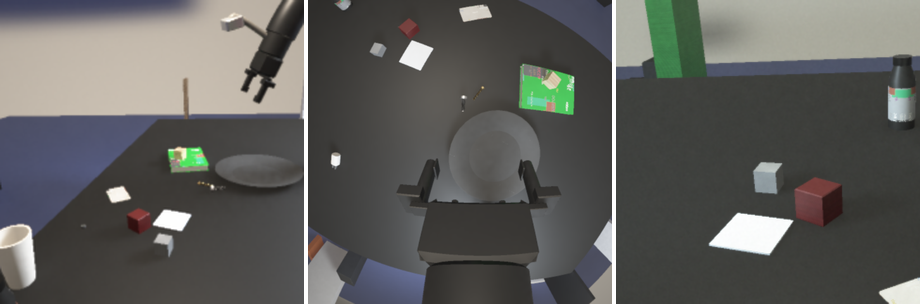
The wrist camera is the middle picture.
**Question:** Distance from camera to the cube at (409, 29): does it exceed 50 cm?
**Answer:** no

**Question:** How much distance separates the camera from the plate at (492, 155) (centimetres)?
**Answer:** Around 43.4 cm.

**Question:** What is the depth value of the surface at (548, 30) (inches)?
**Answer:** Around 13.7 in.

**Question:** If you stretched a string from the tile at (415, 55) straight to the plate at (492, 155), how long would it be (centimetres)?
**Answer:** About 34.8 cm, straight-line.

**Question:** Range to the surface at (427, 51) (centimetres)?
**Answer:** Close to 36.8 cm.

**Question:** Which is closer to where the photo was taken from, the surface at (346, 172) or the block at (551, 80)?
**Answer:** It looks like the block at (551, 80) is nearer.

